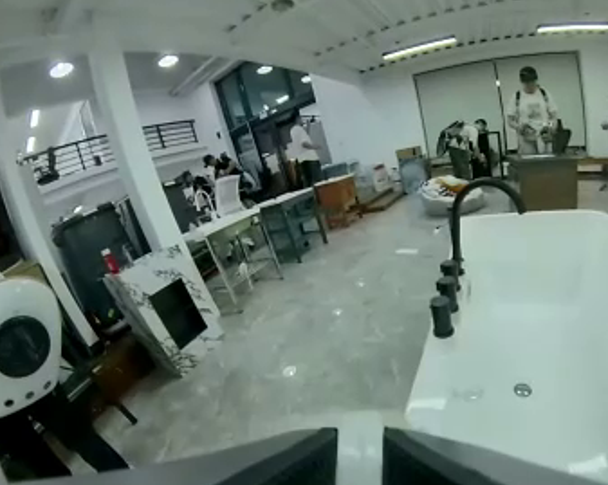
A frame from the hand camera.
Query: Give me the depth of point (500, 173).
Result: about 441 cm
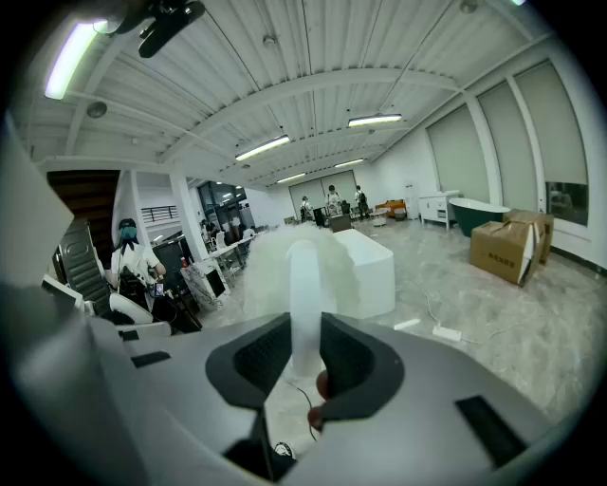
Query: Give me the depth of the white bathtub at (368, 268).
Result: about 108 cm
